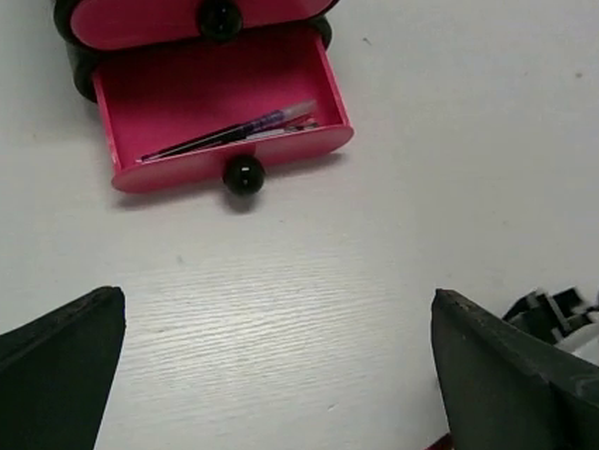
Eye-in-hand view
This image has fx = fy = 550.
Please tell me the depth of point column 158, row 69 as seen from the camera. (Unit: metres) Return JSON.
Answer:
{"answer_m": 0.435}
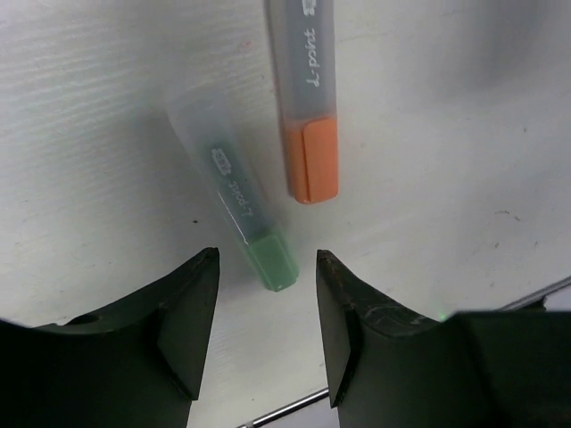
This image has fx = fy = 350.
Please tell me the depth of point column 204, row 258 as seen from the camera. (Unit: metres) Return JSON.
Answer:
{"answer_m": 0.129}
